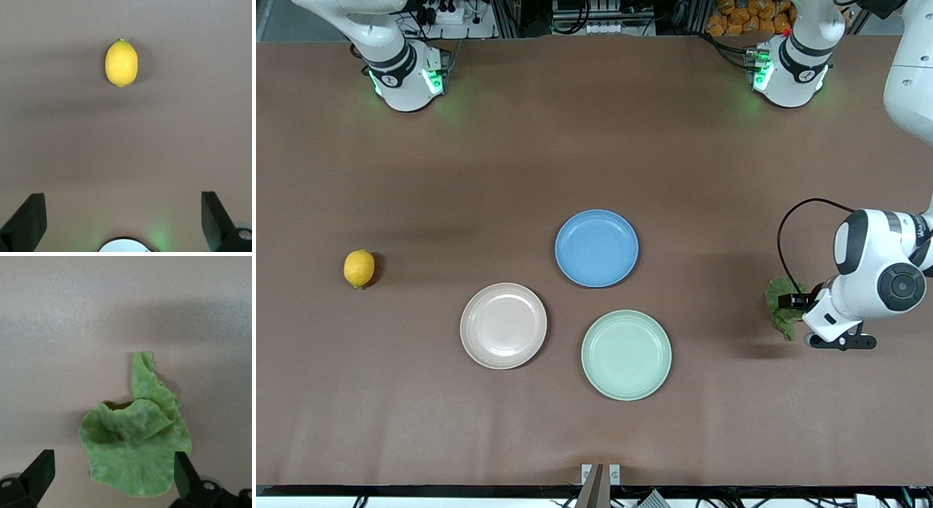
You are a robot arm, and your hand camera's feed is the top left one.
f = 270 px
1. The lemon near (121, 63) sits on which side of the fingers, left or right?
Hmm, left.
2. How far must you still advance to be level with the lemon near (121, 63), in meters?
Estimated 0.329 meters.
